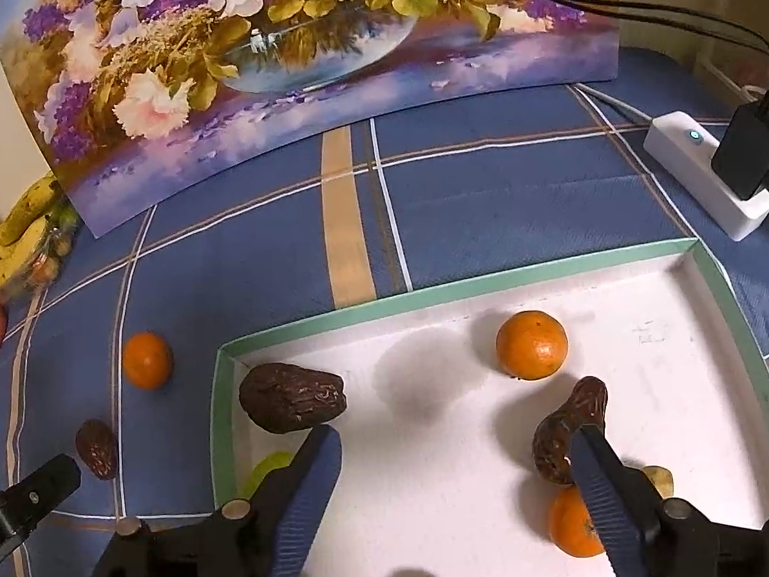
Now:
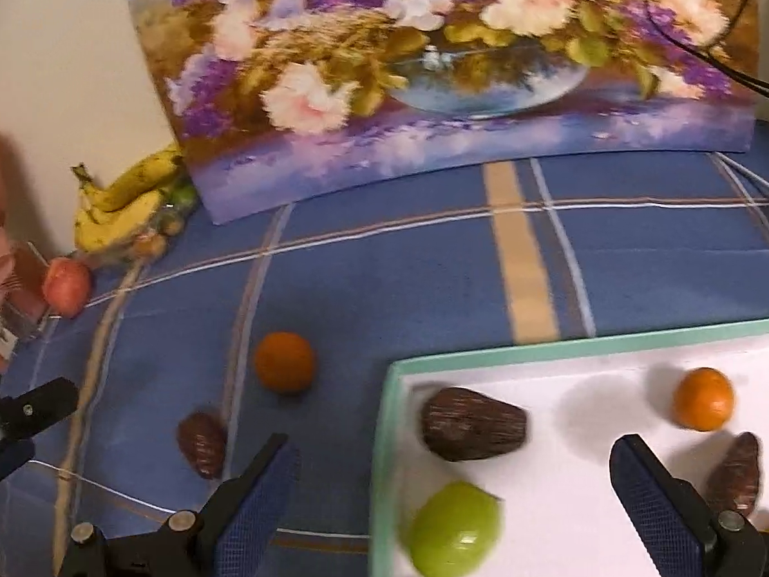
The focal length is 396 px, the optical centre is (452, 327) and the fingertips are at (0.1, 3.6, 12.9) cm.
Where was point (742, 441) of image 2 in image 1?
[581, 387]
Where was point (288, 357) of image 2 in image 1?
[144, 356]
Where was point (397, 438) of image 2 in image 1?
[229, 418]
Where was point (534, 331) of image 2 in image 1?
[352, 294]
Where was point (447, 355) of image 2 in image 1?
[262, 332]
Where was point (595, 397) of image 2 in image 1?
[416, 353]
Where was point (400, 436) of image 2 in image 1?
[233, 415]
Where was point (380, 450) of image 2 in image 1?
[214, 431]
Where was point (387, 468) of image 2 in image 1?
[221, 447]
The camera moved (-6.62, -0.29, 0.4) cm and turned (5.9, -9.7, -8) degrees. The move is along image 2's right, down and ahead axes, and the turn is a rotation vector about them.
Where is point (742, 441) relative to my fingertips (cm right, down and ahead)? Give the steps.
Match in image 1: (581, 387)
Lens distortion: too large to triangulate
Depth by eye ≈ 16.0 cm
Right of the camera ≈ 15.2 cm
Down from the camera ≈ 6.0 cm
From the fingertips = (right, down, depth) - fingertips = (15.2, 6.0, 16.0) - (0.1, 3.6, 12.9) = (15.1, 2.4, 3.1) cm
Would the fingertips close on that exact spot? no
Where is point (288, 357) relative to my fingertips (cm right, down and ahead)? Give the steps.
Match in image 1: (144, 356)
Lens distortion: too large to triangulate
Depth by eye ≈ 22.2 cm
Right of the camera ≈ -9.8 cm
Down from the camera ≈ 1.8 cm
From the fingertips = (right, down, depth) - fingertips = (-9.8, 1.8, 22.2) - (0.1, 3.6, 12.9) = (-9.9, -1.8, 9.3) cm
Would the fingertips close on that exact spot? no
